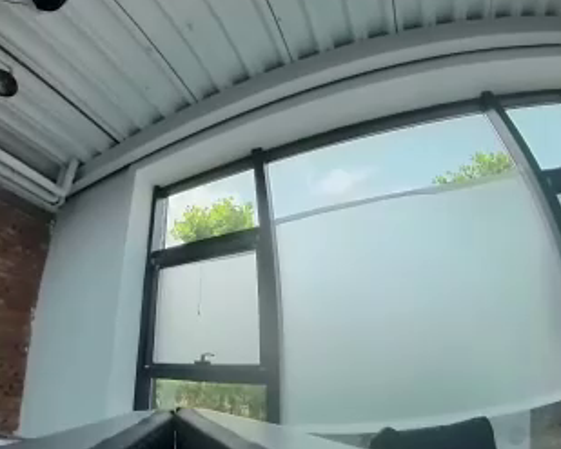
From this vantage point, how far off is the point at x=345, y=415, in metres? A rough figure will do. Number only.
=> 1.26
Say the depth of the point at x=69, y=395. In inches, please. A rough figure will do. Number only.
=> 48
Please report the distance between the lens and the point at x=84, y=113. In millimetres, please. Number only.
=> 1775
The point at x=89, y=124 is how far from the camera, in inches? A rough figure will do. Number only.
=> 74
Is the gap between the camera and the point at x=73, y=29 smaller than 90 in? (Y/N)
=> Y.
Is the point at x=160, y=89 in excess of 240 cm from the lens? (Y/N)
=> N.
